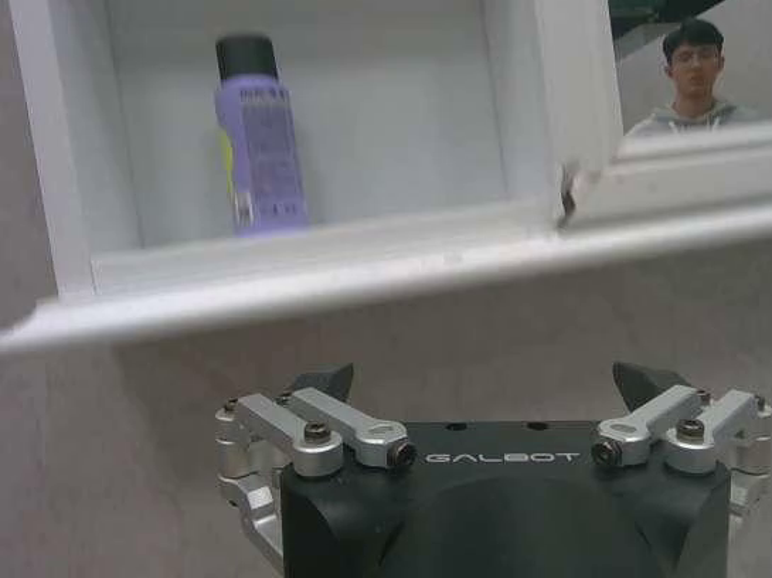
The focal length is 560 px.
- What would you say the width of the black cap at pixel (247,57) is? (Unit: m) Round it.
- roughly 0.03 metres
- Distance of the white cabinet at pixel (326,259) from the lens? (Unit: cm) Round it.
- roughly 30 centimetres
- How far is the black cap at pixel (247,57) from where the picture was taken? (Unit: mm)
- roughly 331 millimetres
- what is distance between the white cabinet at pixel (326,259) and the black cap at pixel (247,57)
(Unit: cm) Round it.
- roughly 13 centimetres
